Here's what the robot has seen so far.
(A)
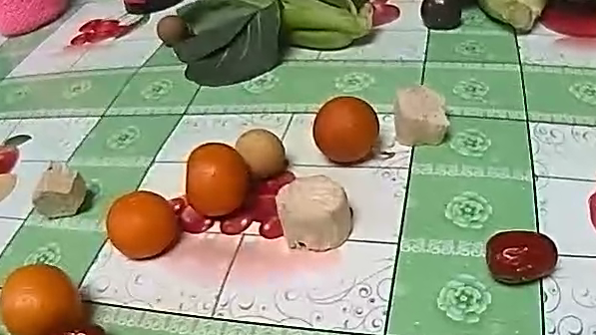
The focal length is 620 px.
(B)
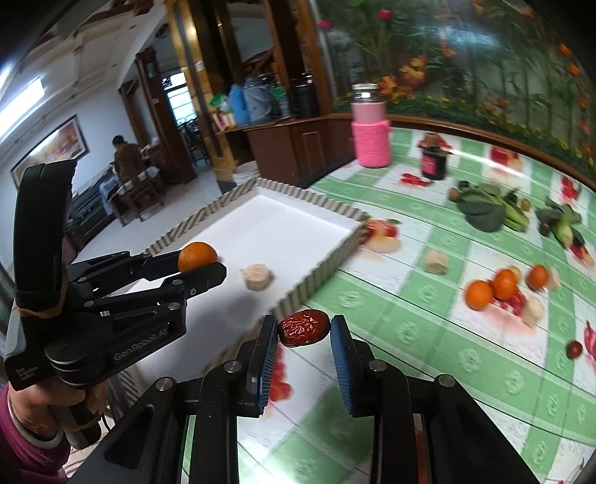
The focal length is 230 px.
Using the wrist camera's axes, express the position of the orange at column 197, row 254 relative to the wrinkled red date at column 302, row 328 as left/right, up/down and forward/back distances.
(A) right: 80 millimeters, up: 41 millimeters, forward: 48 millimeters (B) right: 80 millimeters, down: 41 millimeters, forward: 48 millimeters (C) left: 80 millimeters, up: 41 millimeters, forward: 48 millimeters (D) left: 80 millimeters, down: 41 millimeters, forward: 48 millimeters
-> C
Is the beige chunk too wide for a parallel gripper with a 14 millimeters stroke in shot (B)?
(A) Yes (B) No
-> A
